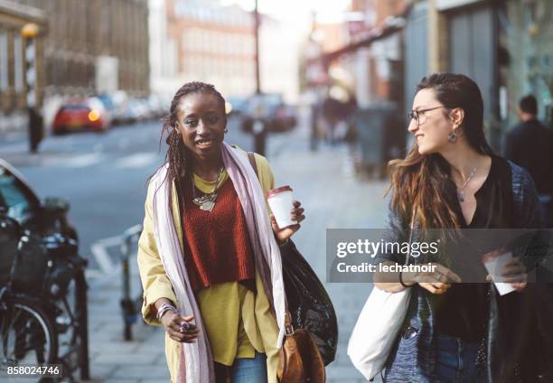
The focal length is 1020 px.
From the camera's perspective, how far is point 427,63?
49.2 ft

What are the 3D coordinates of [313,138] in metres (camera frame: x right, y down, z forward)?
(1.13, -1.59, 30.67)

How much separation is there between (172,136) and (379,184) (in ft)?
51.5

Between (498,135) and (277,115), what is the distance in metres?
33.5

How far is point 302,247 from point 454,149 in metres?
7.95

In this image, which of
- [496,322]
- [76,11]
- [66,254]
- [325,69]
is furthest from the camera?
[76,11]

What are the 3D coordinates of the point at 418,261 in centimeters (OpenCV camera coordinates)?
(44, 22, 315)

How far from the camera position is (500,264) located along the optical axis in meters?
3.01

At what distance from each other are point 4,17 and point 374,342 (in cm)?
507

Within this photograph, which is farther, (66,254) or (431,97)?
(66,254)

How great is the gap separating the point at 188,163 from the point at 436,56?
1033 centimetres

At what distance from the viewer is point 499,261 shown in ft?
9.90

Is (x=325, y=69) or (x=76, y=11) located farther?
(x=76, y=11)

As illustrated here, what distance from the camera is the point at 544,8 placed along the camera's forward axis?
10.4 meters

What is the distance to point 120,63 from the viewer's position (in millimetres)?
77375

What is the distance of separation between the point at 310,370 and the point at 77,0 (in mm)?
64376

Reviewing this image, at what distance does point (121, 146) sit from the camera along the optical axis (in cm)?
3441

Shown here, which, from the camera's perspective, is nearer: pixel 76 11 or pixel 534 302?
pixel 534 302

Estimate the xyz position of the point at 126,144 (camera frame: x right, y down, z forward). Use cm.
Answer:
(-521, -162, 3550)

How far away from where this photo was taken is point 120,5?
78.2 metres

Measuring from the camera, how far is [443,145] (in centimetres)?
323

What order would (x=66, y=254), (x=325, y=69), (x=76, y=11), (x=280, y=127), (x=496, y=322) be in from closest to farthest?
(x=496, y=322), (x=66, y=254), (x=325, y=69), (x=280, y=127), (x=76, y=11)

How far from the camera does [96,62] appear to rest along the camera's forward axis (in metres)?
70.9
